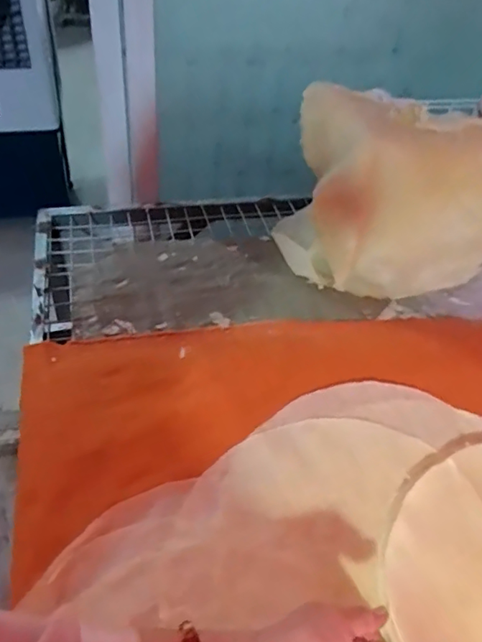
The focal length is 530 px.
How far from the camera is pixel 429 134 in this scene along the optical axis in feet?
2.839

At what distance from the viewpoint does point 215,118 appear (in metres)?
1.132

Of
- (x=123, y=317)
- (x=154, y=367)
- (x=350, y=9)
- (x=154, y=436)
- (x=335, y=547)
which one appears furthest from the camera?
(x=350, y=9)

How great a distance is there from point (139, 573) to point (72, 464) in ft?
0.479

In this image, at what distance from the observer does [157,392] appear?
666 mm

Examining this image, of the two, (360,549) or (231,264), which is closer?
(360,549)

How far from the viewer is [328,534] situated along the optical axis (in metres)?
0.549

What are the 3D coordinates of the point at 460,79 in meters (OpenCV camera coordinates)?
(0.489, -0.539, 1.207)

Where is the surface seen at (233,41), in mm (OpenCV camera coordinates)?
(-16, -543, 1037)

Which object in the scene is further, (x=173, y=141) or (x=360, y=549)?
(x=173, y=141)

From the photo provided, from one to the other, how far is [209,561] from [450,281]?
0.568m

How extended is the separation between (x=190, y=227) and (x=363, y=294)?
14.23 inches

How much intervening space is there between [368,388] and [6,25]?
76.71 inches

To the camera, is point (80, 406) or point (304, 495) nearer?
point (304, 495)

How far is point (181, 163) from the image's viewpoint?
1180mm

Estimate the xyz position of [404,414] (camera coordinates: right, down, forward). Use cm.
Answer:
(20.1, 11.6, 66.8)

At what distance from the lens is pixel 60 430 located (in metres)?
0.622

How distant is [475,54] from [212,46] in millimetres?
579

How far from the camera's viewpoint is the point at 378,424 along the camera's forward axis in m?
0.661

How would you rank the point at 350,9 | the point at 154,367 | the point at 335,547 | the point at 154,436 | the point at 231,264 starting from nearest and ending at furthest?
the point at 335,547, the point at 154,436, the point at 154,367, the point at 231,264, the point at 350,9

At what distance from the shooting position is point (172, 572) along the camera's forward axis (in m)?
0.511

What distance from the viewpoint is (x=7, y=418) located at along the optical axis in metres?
1.550

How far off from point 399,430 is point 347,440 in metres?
0.074
